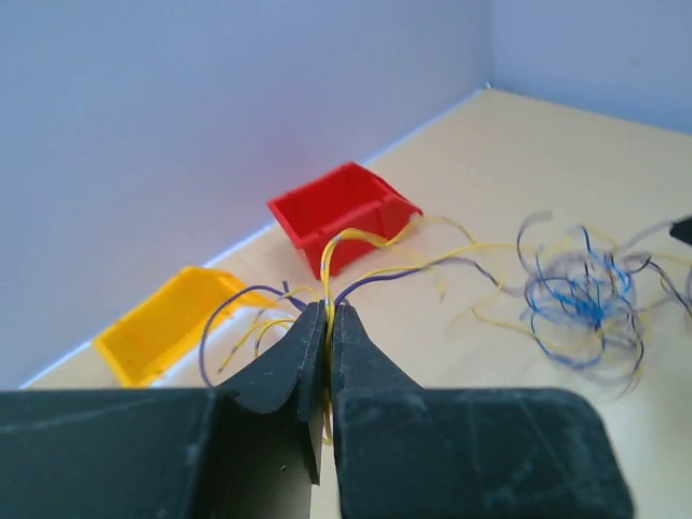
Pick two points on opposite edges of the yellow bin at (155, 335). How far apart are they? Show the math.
Physical size ~ 17.8 cm
Edges: (112, 369), (229, 274)
Apparent size = sqrt((229 - 112)**2 + (369 - 274)**2) = 151 px
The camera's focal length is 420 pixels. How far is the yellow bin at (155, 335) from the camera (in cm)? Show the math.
Distance from the camera = focal length * physical size / apparent size = 420 * 17.8 / 151 = 49.5 cm
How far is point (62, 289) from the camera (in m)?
0.546
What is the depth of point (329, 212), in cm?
64.2
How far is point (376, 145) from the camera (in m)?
0.759
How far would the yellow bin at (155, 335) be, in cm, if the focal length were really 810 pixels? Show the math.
Distance from the camera = focal length * physical size / apparent size = 810 * 17.8 / 151 = 95.5 cm
